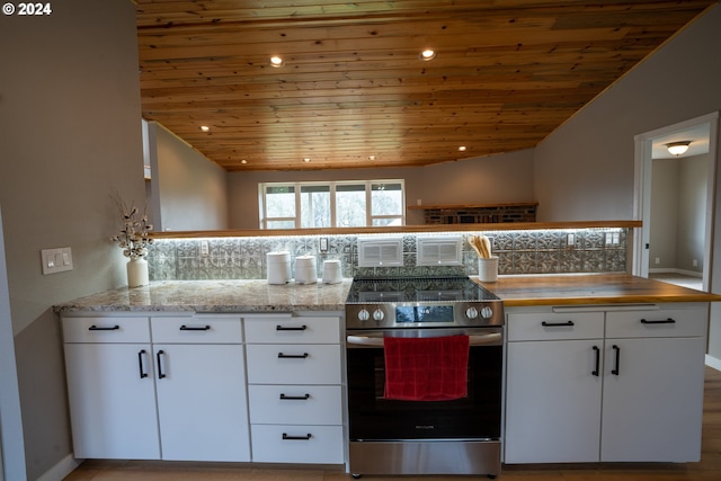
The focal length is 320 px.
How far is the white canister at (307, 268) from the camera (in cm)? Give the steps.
Edge pixels: (305, 255), (305, 284)
Actual size ≈ 18.4 cm
Size in the image = 284 - 255 = 29 px
Distance = focal length × actual size / size in the image = 320 × 18.4 / 29 = 203.0 cm
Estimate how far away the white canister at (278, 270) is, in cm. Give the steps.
Edge pixels: (278, 251), (278, 284)
Actual size ≈ 20.8 cm
Size in the image = 284 - 251 = 33 px
Distance = focal length × actual size / size in the image = 320 × 20.8 / 33 = 201.7 cm
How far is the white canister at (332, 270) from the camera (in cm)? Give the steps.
Edge pixels: (332, 259), (332, 284)
Actual size ≈ 15.7 cm
Size in the image = 284 - 259 = 25 px
Distance = focal length × actual size / size in the image = 320 × 15.7 / 25 = 201.0 cm
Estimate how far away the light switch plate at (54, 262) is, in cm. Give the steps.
Edge pixels: (41, 262), (72, 259)
Actual size ≈ 15.5 cm
Size in the image = √((72 - 41)² + (262 - 259)²) = 31 px
Distance = focal length × actual size / size in the image = 320 × 15.5 / 31 = 160.0 cm
